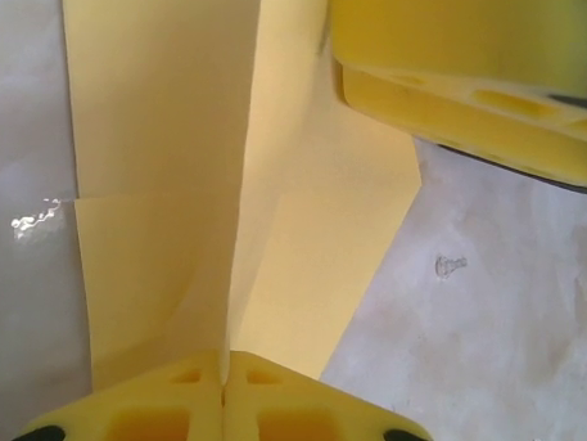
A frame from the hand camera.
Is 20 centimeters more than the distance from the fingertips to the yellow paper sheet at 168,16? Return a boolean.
True
